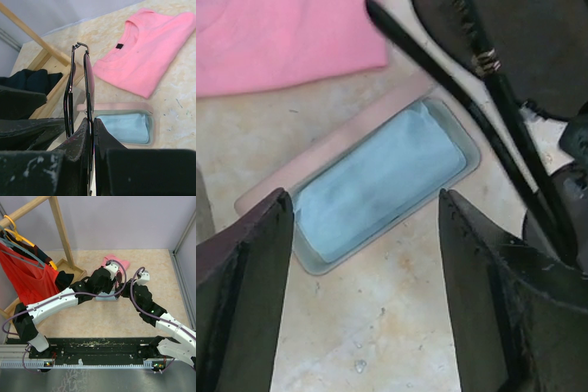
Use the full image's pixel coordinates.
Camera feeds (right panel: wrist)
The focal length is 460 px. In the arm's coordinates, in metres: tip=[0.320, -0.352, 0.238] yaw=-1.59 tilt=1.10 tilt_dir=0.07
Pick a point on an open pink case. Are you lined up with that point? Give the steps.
Open pink case: pixel (335, 148)
Going straight down, the gripper lands at: (414, 229)
Gap right in the image: about -0.042 m
Gap up in the image: about 0.046 m
Image right, in the arm's axes = (cos(yaw), sin(yaw)) = (cos(-1.59), sin(-1.59)) = (-0.019, -1.000)
Image up, in the arm's axes = (-sin(yaw), cos(yaw)) = (1.000, -0.019)
Move = gap right * image right + gap up * image up = -0.042 * (-0.019, -1.000) + 0.046 * (1.000, -0.019) = (0.047, 0.041) m
Goal = tip + move = (0.320, -0.352) + (0.047, 0.041) = (0.367, -0.311) m
Length of the move = sqrt(0.047^2 + 0.041^2) = 0.062 m
Lined up (within 0.02 m)? 0.062 >= 0.02, so no
